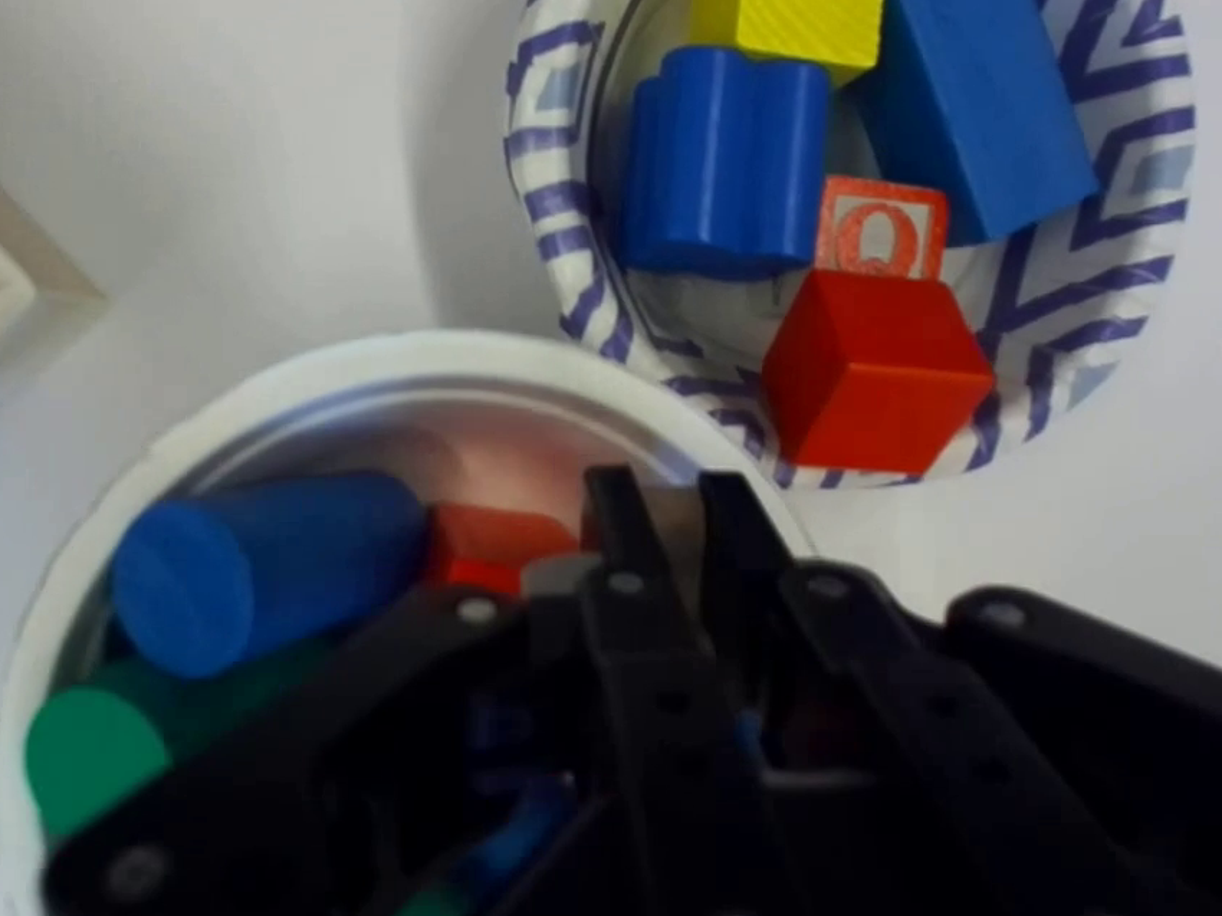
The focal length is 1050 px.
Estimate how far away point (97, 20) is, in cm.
22.6
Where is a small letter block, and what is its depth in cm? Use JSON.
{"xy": [879, 230], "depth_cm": 22.3}
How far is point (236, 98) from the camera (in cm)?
23.1
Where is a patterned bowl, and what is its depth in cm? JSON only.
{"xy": [551, 176], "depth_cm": 20.6}
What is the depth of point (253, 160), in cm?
23.3
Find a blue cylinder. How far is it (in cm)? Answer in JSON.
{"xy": [306, 555], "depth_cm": 16.9}
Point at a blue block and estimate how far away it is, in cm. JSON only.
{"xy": [979, 91], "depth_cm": 21.9}
